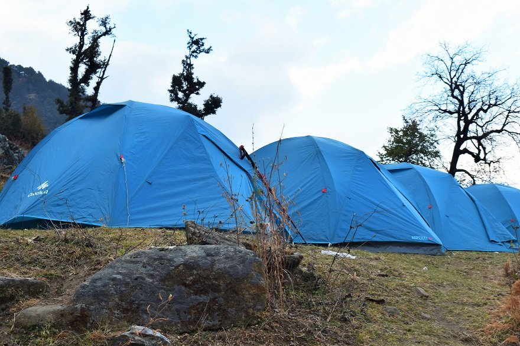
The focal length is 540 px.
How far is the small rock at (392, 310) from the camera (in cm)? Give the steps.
Opposite edges: (383, 310), (399, 311)
Real size ≈ 17.2 cm
Size in pixels = √((399 − 383)² + (311 − 310)²) = 16 px
Distance = focal length × real size / size in pixels = 540 × 17.2 / 16 = 580.5 cm
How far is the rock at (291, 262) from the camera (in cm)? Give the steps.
Opposite edges: (282, 257), (303, 257)
Real size ≈ 21.4 cm
Size in pixels = 303 − 282 = 21 px
Distance = focal length × real size / size in pixels = 540 × 21.4 / 21 = 550.3 cm
